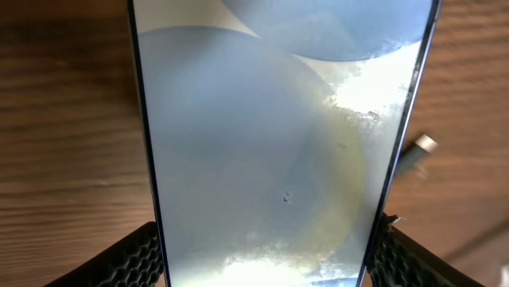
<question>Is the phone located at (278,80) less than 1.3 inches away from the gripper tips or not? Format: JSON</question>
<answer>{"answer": false}</answer>
